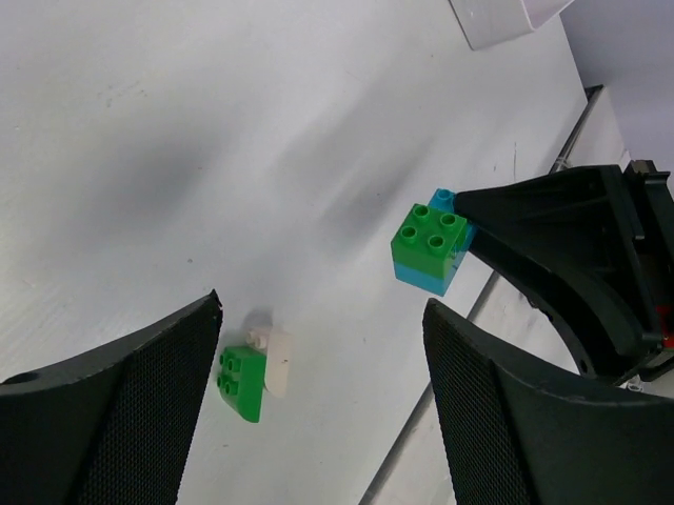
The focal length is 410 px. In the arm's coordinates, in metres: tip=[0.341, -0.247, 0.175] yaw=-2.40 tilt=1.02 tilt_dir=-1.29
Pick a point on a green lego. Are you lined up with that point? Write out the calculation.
Green lego: pixel (429, 239)
Where the gripper would land if lowered straight down: (187, 276)
Gap right in the image ~ 0.085 m
Gap up in the image ~ 0.026 m
Image right, in the arm's axes = (cos(yaw), sin(yaw)) = (cos(-2.40), sin(-2.40)) = (-0.737, -0.675)
Image up, in the arm's axes = (-sin(yaw), cos(yaw)) = (0.675, -0.737)
Move = gap right * image right + gap up * image up = 0.085 * (-0.737, -0.675) + 0.026 * (0.675, -0.737) = (-0.045, -0.077) m
Target = tip + move = (0.341, -0.247) + (-0.045, -0.077) = (0.296, -0.324) m
Distance to move = sqrt((-0.045)**2 + (-0.077)**2) = 0.089 m
Lined up (within 0.02 m)? 0.089 >= 0.02, so no
